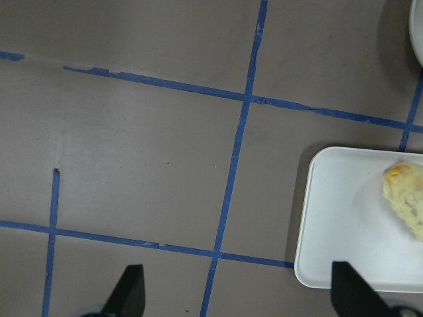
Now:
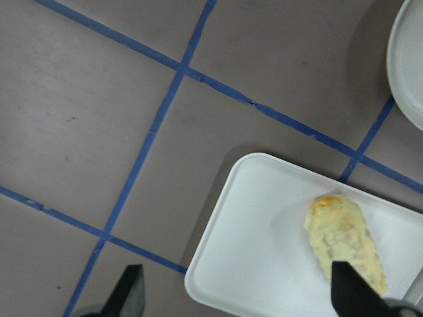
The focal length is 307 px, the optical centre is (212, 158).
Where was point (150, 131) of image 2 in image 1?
[233, 156]
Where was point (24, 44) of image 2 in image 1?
[115, 115]
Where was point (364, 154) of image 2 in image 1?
[413, 123]
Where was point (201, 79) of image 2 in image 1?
[264, 102]
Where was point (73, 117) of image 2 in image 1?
[168, 163]
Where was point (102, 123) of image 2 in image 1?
[192, 160]
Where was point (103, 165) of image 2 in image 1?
[200, 195]
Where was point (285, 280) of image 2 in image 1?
[377, 248]
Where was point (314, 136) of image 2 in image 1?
[368, 121]
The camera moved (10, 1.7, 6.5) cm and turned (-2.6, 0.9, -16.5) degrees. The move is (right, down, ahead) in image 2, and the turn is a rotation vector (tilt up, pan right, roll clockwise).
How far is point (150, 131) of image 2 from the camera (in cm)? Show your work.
Match in image 1: (233, 156)
Lens distortion: small
Without the rotation = (233, 156) rotated by (2.6, -0.9, 16.5) degrees = (230, 148)
Parallax in x = 230 - 150 = 80 px
Pixels from centre = 230 - 212 = 18 px
Depth = (focal length · move right - pixels from centre · move ahead) / parallax = (307 · 10 - 18 · 6.5) / 80 = (3070 - 117) / 80 = 2953 / 80 = 36.9 cm
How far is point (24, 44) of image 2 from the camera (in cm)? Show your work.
Match in image 1: (115, 115)
Lens distortion: small
Without the rotation = (115, 115) rotated by (2.6, -0.9, 16.5) degrees = (127, 74)
Parallax in x = 127 - 24 = 103 px
Pixels from centre = 127 - 212 = -85 px
Depth = (focal length · move right - pixels from centre · move ahead) / parallax = (307 · 10 - (-85) · 6.5) / 103 = (3070 - (-552.5)) / 103 = 3622.5 / 103 = 35.2 cm
